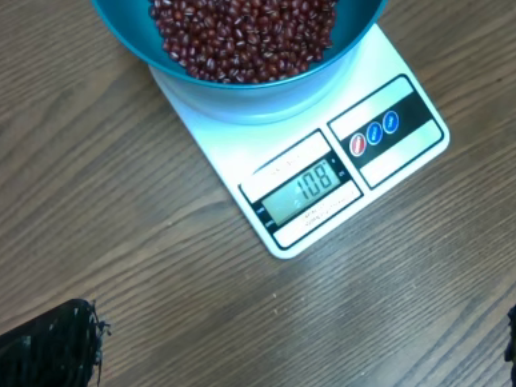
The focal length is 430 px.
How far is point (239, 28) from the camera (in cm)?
27.0
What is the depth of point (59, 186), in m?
0.30
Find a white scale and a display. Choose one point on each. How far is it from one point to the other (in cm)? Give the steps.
White scale: pixel (312, 146), depth ≈ 29.3 cm
Display: pixel (315, 183), depth ≈ 29.5 cm
Offset across the image ≈ 2.5 cm
Depth offset = 29.5 - 29.3 = 0.2 cm
Distance = sqrt(offset across the image^2 + depth offset^2) = sqrt(2.5^2 + 0.2^2) = 2.5 cm
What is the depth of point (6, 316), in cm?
28.3
